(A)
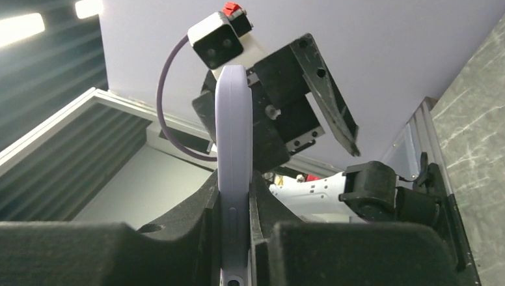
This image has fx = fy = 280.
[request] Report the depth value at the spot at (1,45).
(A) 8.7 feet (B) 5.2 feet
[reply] B
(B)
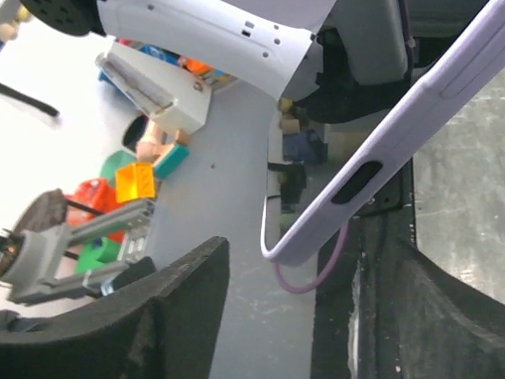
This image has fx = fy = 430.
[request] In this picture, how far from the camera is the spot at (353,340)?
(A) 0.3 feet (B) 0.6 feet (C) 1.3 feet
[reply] C
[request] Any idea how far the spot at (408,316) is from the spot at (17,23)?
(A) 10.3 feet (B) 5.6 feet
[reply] A
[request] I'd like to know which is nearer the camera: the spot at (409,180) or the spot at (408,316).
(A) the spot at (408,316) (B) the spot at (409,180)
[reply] A
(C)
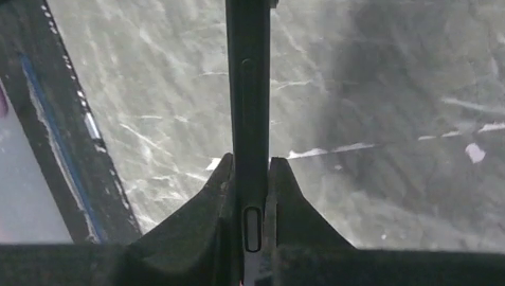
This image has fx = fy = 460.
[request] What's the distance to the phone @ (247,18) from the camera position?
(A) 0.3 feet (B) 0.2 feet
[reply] A
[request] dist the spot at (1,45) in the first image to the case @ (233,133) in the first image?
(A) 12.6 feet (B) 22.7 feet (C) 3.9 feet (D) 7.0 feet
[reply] D
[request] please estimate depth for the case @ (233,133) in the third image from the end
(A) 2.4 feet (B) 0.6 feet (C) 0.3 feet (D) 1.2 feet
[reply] C
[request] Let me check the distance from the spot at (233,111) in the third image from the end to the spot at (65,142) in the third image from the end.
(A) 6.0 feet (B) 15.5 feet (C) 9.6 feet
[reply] C
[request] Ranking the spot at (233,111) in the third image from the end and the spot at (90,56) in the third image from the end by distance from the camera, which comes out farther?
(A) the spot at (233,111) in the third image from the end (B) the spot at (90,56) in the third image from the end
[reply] B
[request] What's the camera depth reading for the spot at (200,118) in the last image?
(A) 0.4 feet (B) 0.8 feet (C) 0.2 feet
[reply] B
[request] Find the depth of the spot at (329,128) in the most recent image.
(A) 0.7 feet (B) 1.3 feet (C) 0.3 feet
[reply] A
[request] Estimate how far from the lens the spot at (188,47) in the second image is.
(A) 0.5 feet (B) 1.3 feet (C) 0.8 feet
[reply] B
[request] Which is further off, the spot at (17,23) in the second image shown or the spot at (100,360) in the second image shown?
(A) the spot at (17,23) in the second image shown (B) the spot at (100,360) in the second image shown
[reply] A
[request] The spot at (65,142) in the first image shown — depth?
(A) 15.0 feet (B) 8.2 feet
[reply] B
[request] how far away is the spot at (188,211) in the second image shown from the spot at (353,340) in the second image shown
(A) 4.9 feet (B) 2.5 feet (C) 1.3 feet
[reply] C
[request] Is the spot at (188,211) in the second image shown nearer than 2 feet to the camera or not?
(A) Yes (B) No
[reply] B
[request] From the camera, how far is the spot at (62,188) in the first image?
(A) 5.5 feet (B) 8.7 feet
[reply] B
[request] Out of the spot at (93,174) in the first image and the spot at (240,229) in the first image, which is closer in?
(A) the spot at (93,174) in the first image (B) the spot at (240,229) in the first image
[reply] B
